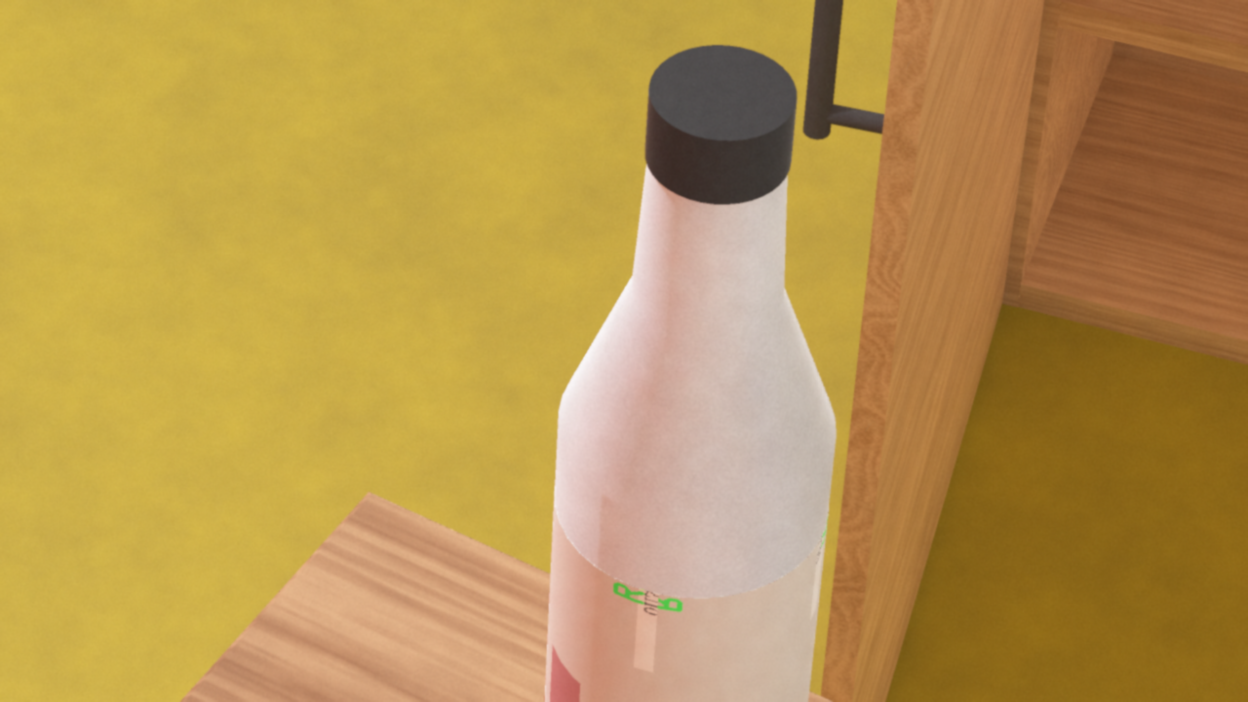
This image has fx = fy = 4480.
Give me the range from the camera to the bottle @ (696, 422). Report lengths in centimetres. Just the number. 94
Estimate, in the real 3D scene, the distance from pixel (1196, 105) to the bottle @ (696, 422). Report lengths in centimetres. Just the number. 150
Checking: how far is pixel (1196, 105) from my camera right now? Report lengths in centimetres. Just the number. 240
Find the distance between pixel (650, 524) and the camera. Report lengths in centimetres. Just the number. 95
Need depth of pixel (697, 347) from the camera. Report lengths in centimetres. Just the number. 93
Estimate the true distance between pixel (697, 347) and pixel (730, 457). Report lengths in centimetres. Just the number. 3
Distance from pixel (350, 141) to pixel (112, 45)? Report lengths in centimetres. Just the number. 15
Which one is more in the foreground, pixel (112, 45) or pixel (730, 457)? pixel (730, 457)
